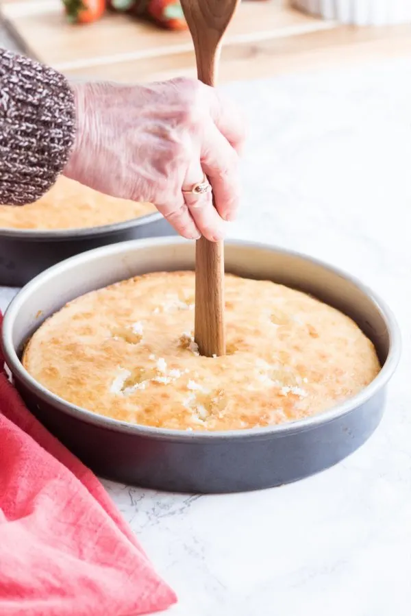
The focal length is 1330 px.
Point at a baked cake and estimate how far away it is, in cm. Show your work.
Location: (185, 384)
Endpoints: (26, 351), (377, 360)
Size in pixels = sqrt((377 - 26)^2 + (360 - 351)^2) = 351 px
Physical size: about 21.3 cm
Distance from the camera = focal length * physical size / size in pixels = 1330 * 21.3 / 351 = 80.7 cm
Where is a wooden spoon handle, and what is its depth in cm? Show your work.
Location: (209, 264)
Endpoints: (205, 56), (211, 356)
Size in pixels = sqrt((211 - 205)^2 + (356 - 56)^2) = 300 px
Physical size: about 17.9 cm
Distance from the camera = focal length * physical size / size in pixels = 1330 * 17.9 / 300 = 79.4 cm
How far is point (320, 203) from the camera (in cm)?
106.1
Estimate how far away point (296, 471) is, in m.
0.736
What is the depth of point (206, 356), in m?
0.805
